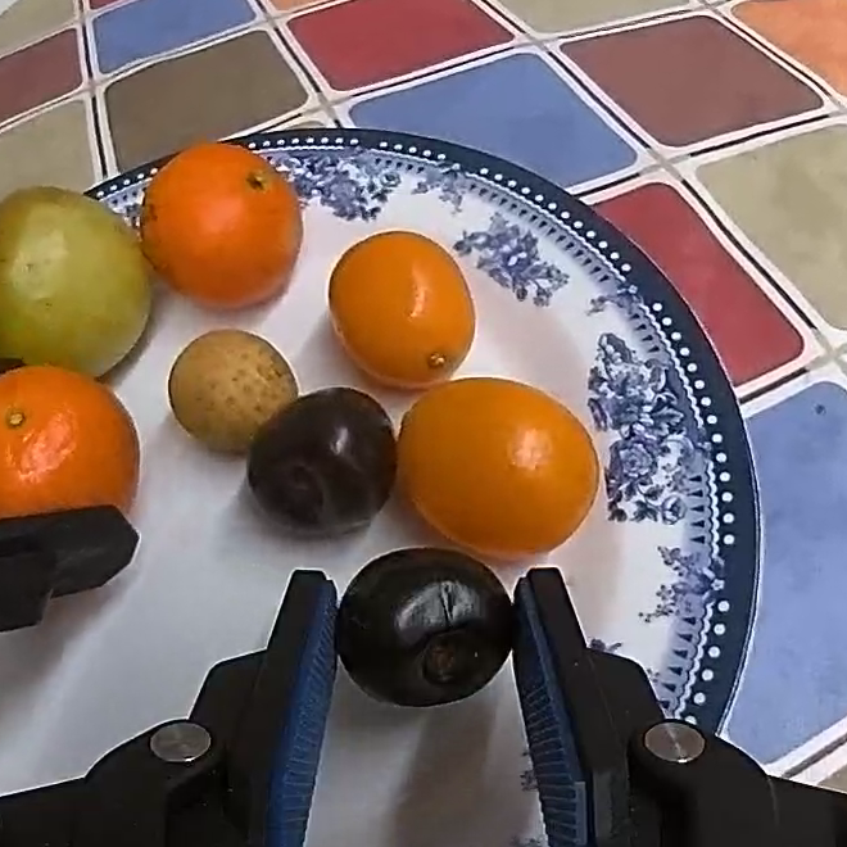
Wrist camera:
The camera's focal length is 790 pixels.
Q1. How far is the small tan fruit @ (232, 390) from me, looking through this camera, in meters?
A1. Maybe 0.156 m.

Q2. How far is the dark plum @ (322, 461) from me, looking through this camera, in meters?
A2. Maybe 0.142 m.

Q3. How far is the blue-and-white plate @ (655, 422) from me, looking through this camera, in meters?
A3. Maybe 0.153 m.

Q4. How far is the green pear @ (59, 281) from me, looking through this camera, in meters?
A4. Maybe 0.158 m.

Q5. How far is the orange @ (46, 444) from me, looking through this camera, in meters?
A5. Maybe 0.142 m.

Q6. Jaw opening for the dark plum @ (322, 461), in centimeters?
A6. I'd put it at 2.8 cm.

